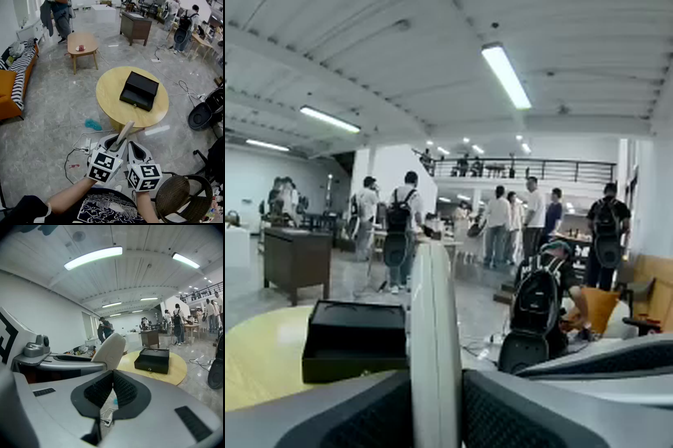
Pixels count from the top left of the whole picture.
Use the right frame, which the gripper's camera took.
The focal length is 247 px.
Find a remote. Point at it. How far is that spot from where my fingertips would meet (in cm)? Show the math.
Where the fingertips would meet: pixel (451, 368), depth ~ 11.0 cm
Remote: pixel (433, 357), depth ~ 10.2 cm
Forward = object depth - fingertip depth = 10.2 - 11.0 = -0.8 cm
Right of the fingertips ~ -0.8 cm
Down from the fingertips ~ -0.9 cm
Straight-line distance = sqrt(forward**2 + right**2 + down**2) = sqrt((-0.8)**2 + (-0.8)**2 + (-0.9)**2) = 1.4 cm
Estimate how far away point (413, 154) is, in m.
5.29
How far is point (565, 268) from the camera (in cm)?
175.2
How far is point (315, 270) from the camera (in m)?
2.58
